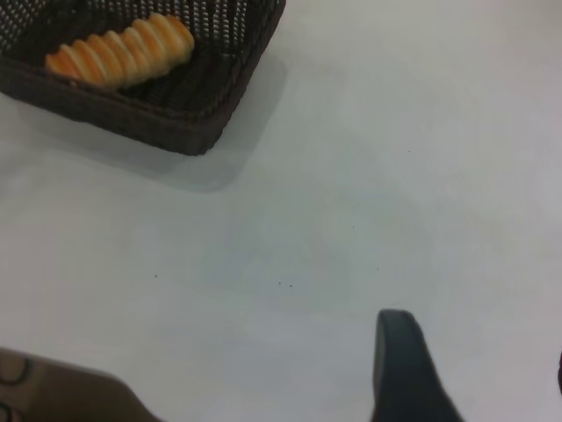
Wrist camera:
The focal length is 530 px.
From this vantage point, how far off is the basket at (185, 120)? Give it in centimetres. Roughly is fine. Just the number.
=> 46
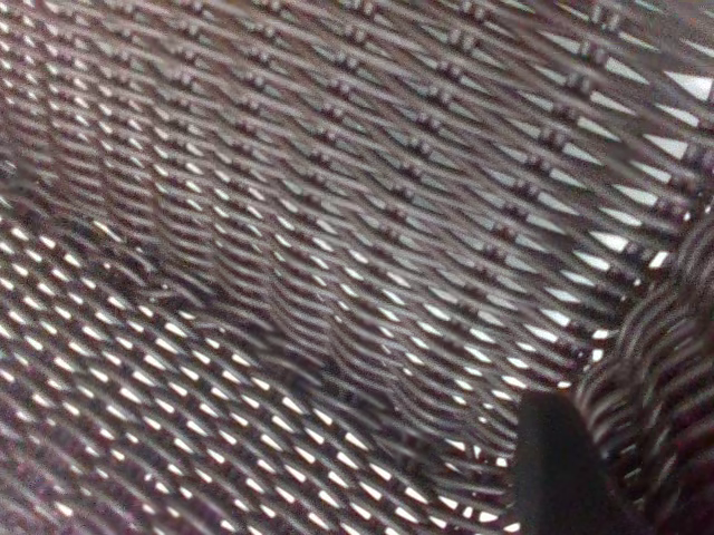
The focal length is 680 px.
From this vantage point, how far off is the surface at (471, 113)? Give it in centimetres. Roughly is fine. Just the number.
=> 19
